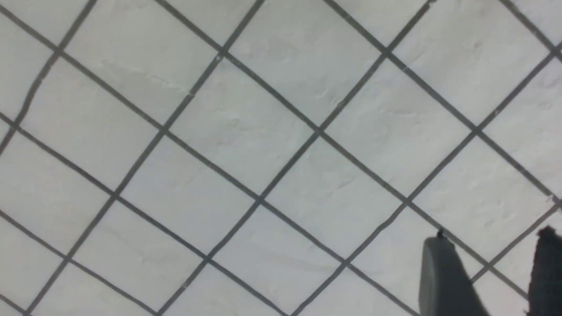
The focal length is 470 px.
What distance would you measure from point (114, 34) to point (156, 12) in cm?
1.9

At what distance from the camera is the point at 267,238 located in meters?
0.209

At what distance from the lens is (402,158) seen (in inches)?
7.53

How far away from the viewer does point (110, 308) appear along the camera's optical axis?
0.229 meters

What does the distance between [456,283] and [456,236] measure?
0.120 m

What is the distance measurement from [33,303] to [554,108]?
24.4cm

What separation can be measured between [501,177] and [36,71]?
0.190 meters

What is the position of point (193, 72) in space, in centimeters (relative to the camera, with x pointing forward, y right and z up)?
(18.8, -3.4, 3.3)

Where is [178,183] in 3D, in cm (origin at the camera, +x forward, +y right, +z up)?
(20.4, -4.3, -1.1)

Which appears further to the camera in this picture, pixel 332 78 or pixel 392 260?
pixel 392 260

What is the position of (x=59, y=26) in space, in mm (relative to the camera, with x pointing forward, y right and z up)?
(186, -84, 50)

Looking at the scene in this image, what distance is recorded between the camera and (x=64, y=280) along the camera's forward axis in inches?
8.88

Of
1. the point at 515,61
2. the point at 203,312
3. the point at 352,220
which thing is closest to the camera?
the point at 515,61

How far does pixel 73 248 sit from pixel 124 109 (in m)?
0.071

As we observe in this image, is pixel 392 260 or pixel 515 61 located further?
pixel 392 260

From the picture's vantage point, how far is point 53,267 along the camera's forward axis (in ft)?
0.734

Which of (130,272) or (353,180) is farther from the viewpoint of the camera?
(130,272)

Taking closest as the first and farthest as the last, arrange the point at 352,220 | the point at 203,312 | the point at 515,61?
the point at 515,61 → the point at 352,220 → the point at 203,312

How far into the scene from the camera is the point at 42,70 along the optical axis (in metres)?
0.193

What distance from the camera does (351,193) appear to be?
19.9 centimetres

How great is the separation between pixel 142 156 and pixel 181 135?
0.019 m

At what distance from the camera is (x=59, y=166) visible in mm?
206

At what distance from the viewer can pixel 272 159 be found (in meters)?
0.197
